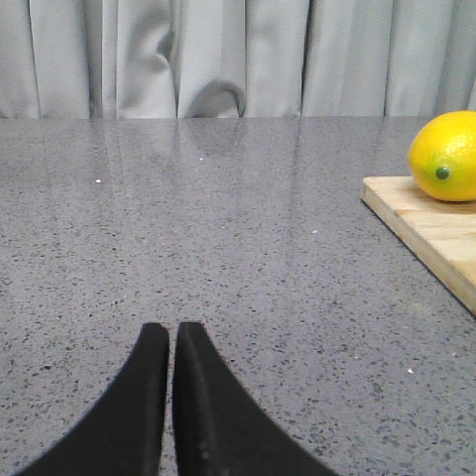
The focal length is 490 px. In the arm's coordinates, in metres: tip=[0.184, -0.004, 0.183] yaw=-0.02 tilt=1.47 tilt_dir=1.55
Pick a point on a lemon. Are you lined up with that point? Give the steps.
Lemon: pixel (451, 156)
Going straight down, the gripper lands: below the image
Error right in the image: about 0.191 m
Error up in the image: about 0.224 m
Image right, in the arm's axes = (cos(yaw), sin(yaw)) = (cos(-0.02), sin(-0.02)) = (1.000, -0.020)
Image up, in the arm's axes = (-sin(yaw), cos(yaw)) = (0.020, 1.000)
Move = error right * image right + error up * image up = 0.191 * (1.000, -0.020) + 0.224 * (0.020, 1.000) = (0.195, 0.220) m
New position = tip + move = (0.184, -0.004) + (0.195, 0.220) = (0.379, 0.216) m
Distance to move = sqrt(0.195^2 + 0.220^2) = 0.294 m
Lined up (within 0.02 m)? 0.294 >= 0.02, so no
